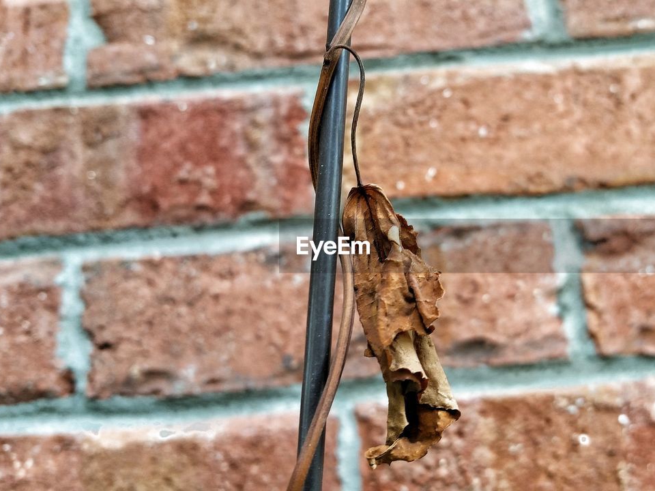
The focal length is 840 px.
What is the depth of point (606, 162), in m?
0.361
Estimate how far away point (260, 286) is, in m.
0.355
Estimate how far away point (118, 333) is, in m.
0.355
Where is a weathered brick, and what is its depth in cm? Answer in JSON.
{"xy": [271, 313], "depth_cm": 35.3}
